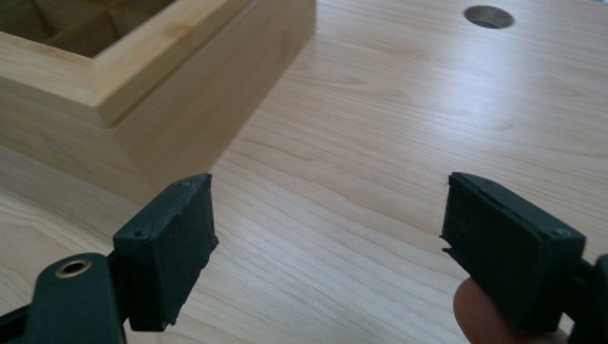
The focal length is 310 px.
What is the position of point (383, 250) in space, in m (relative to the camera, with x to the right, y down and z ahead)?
(0.044, 0.043, 0.172)

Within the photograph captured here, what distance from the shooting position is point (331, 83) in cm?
25.9

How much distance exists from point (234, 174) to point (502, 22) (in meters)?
0.315

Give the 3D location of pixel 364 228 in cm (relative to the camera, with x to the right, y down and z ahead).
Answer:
(3.6, 3.3, 18.0)

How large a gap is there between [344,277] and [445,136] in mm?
127

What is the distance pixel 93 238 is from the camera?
0.586ft

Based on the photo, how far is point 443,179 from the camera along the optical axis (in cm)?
20.0

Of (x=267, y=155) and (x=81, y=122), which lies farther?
(x=267, y=155)

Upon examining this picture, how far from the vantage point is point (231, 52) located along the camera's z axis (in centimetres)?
18.7

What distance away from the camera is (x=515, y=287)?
67mm

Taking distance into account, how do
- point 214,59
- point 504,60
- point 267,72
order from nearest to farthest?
point 214,59, point 267,72, point 504,60

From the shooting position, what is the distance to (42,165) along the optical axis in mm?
211

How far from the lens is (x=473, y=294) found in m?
0.080

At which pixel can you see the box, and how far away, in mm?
(165, 92), 148 mm

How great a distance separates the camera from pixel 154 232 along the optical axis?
0.207ft

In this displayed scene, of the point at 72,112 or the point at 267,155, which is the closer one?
the point at 72,112

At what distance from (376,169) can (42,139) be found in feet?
0.648

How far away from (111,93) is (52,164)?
126mm
